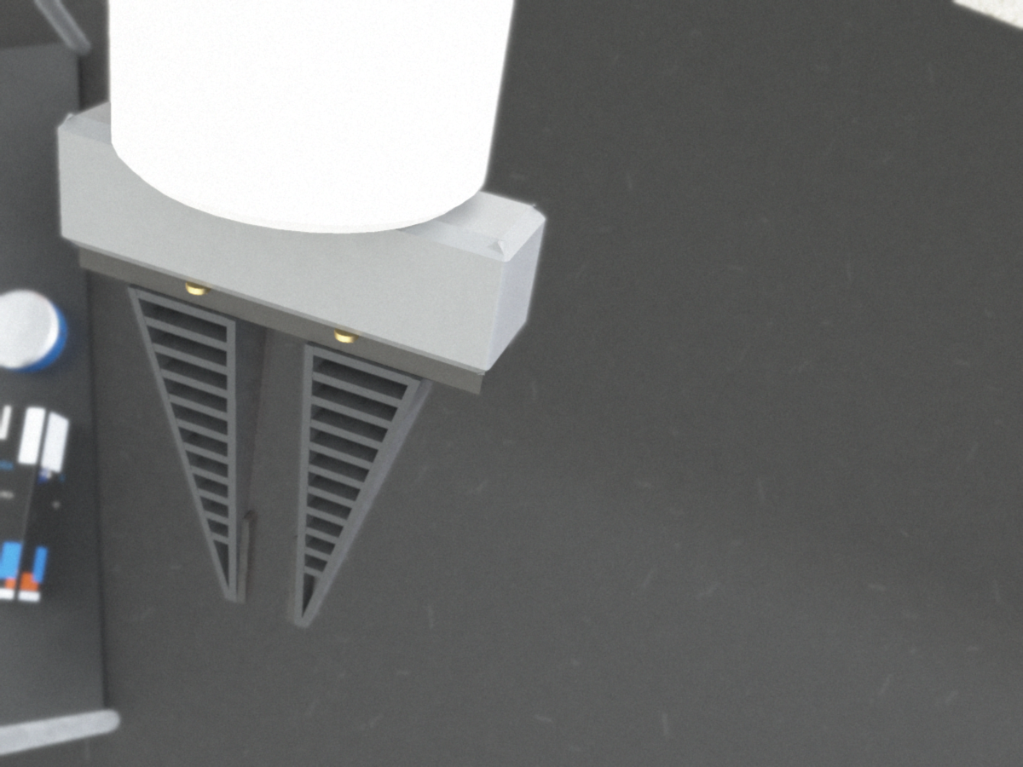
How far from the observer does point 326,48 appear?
0.624 feet

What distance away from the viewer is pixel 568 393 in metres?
1.31

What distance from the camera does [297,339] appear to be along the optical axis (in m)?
1.32

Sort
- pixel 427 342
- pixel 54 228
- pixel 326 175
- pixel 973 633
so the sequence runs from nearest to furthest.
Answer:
pixel 326 175 < pixel 427 342 < pixel 973 633 < pixel 54 228

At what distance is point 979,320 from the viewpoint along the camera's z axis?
52.04 inches

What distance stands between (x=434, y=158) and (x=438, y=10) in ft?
0.09

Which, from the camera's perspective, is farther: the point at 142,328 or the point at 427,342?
the point at 142,328

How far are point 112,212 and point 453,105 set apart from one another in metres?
0.08

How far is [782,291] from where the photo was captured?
133.0 centimetres

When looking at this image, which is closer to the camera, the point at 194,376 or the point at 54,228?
the point at 194,376

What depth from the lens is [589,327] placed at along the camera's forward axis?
4.339 feet

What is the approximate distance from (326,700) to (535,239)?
108.2cm

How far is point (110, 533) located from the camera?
1277 mm

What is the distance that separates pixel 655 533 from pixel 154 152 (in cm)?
110.7

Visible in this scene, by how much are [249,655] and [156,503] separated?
19.3 centimetres

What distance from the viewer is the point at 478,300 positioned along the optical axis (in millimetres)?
225

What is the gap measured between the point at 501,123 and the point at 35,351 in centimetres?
57.2

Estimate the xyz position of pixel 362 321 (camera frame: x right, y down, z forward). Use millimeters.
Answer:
(-29, -12, 235)

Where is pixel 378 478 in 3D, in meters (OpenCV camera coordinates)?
(-0.029, 0.021, 0.265)

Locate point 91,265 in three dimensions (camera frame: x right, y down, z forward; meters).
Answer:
(-0.090, -0.025, 0.256)

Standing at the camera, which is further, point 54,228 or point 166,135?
point 54,228

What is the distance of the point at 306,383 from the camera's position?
252 mm

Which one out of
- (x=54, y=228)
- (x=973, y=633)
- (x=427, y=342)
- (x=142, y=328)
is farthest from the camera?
(x=54, y=228)
